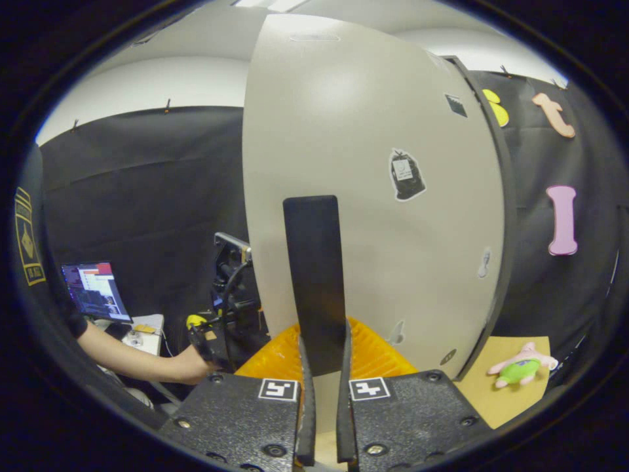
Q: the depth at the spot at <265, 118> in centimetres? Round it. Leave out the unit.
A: 13
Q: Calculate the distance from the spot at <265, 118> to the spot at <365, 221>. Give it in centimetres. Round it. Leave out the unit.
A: 12
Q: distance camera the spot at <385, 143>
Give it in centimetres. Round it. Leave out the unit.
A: 16
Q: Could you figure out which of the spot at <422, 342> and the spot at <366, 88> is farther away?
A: spot at <422, 342>
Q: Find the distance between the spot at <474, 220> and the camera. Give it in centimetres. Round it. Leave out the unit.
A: 20
